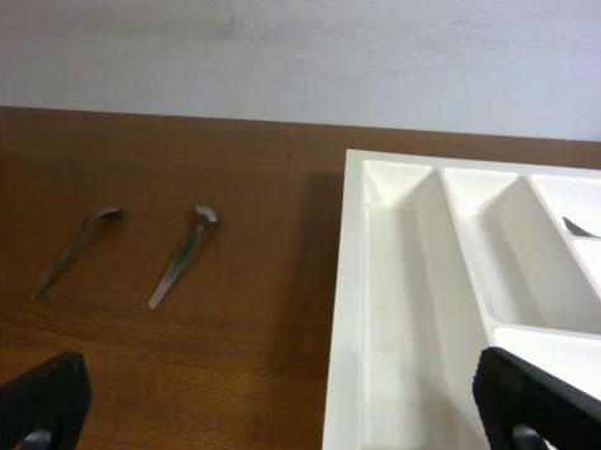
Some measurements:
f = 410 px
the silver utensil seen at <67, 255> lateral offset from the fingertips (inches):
8 left
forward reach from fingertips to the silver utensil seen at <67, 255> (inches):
10
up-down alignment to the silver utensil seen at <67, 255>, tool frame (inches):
4 down
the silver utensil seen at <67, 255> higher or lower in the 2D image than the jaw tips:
higher
